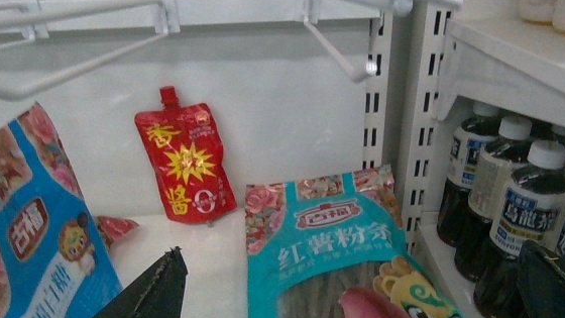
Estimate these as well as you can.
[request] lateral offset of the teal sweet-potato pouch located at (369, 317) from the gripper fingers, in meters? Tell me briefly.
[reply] Close to 0.040 meters right.
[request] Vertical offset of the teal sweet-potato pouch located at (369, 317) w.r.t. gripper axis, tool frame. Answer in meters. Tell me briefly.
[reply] Target offset 0.200 meters down.
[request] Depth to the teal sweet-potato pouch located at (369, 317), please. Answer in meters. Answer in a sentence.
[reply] I'd say 0.333 meters.
